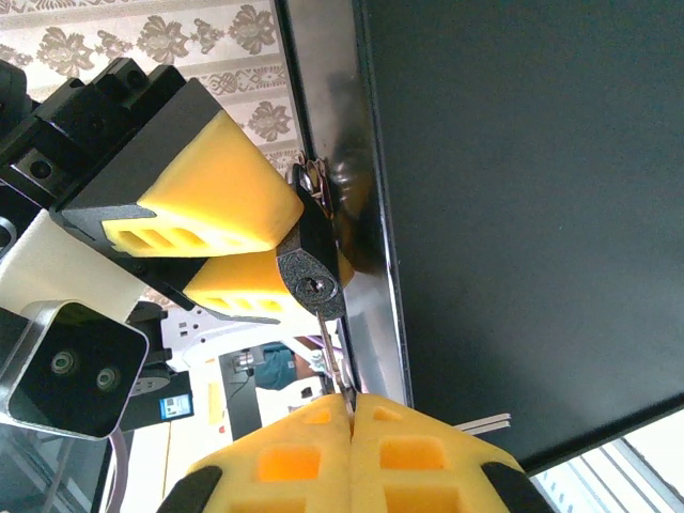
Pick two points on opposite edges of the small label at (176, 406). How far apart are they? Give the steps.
Real size ≈ 6.8 cm
Edges: (160, 410), (190, 404)
Size in pixels = √((190 − 160)² + (410 − 404)²) = 31 px
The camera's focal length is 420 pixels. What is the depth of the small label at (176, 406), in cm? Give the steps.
Depth = focal length × real size / size in pixels = 420 × 6.8 / 31 = 92.1 cm
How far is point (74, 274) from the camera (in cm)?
15.4
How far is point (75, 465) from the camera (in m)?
3.41
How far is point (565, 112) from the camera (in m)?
0.09
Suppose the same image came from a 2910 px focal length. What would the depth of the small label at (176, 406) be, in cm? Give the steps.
Depth = focal length × real size / size in pixels = 2910 × 6.8 / 31 = 638.3 cm
